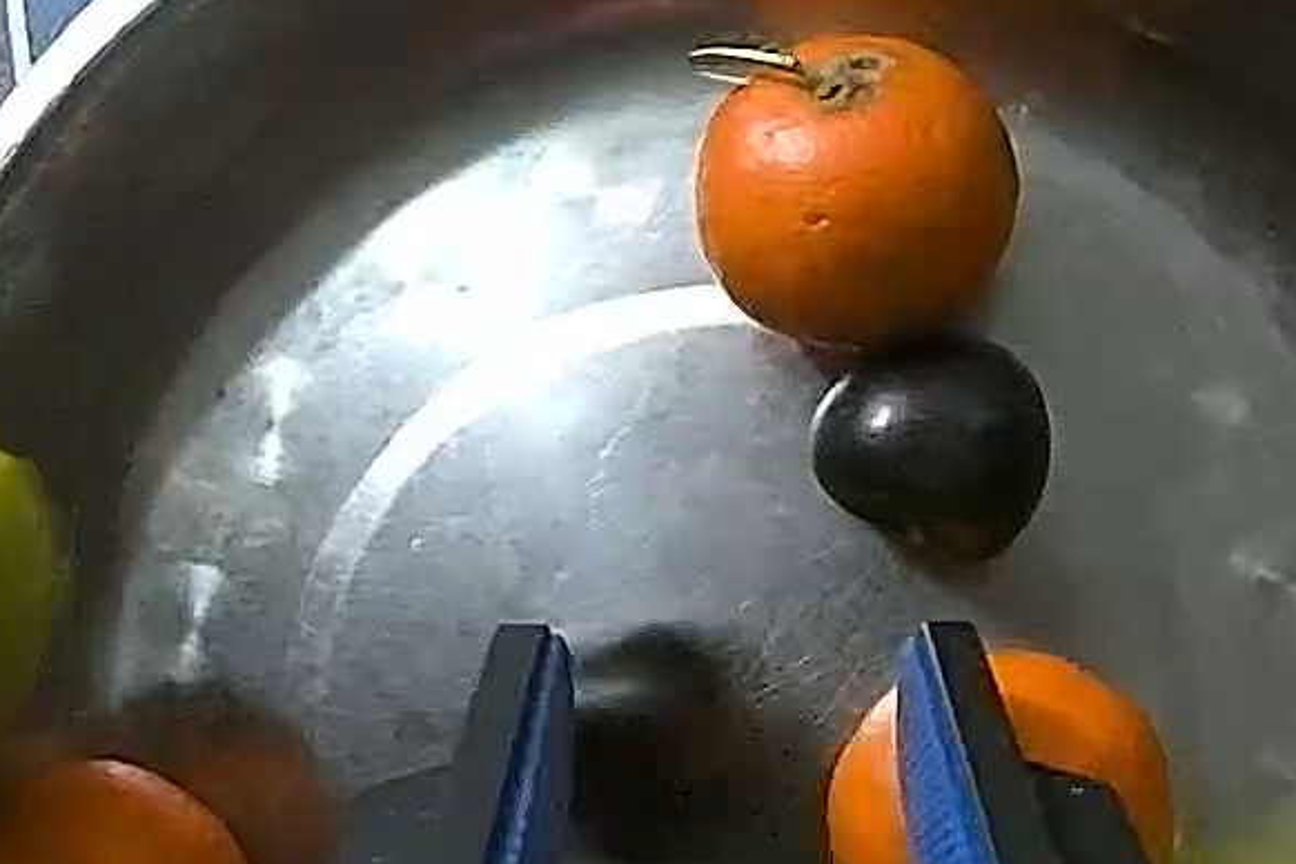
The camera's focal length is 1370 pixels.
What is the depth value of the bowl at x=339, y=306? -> 182 mm
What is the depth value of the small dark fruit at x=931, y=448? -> 147 mm
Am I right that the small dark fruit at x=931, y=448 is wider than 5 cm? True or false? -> false
